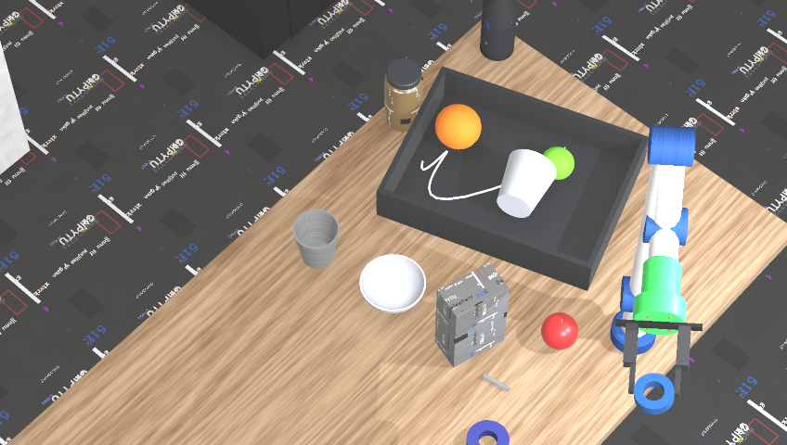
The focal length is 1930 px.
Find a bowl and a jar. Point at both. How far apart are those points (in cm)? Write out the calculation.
Bowl: at (393, 283), depth ≈ 336.5 cm
Jar: at (403, 93), depth ≈ 343.8 cm
Gap across the image ≈ 33.6 cm
Depth gap = 343.8 - 336.5 = 7.3 cm
Straight-line distance = √(gap across the image² + depth gap²) = √(33.6² + 7.3²) = 34.4 cm
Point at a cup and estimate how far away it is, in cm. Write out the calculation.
Position in the image: (524, 182)
Edge pixels: (516, 216), (537, 153)
Size in pixels = √((537 - 516)² + (216 - 153)²) = 66 px
Actual size ≈ 11.6 cm
Distance = focal length × actual size / size in pixels = 1930 × 11.6 / 66 = 339.2 cm
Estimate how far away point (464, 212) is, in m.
3.446
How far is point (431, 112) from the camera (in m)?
3.533
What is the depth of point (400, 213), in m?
3.410
